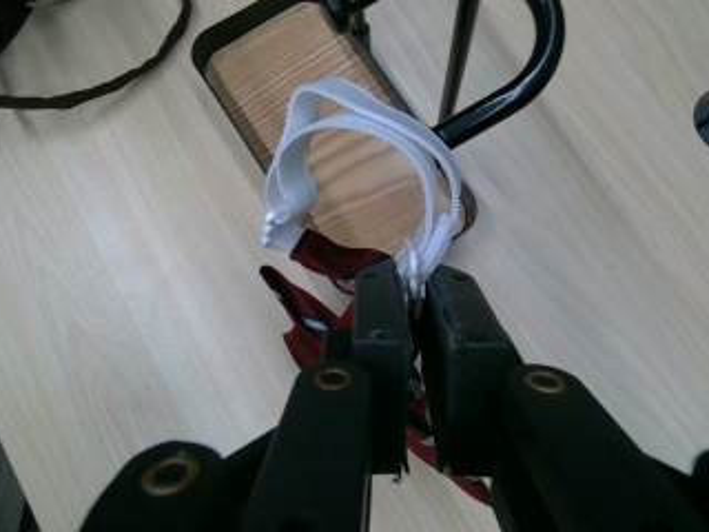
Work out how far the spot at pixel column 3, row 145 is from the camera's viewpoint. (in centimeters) 33.4 centimeters
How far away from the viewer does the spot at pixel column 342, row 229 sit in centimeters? 30.9 centimeters
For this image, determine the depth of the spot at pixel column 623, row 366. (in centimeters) 30.0 centimeters
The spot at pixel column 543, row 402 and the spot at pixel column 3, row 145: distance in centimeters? 39.4 centimeters
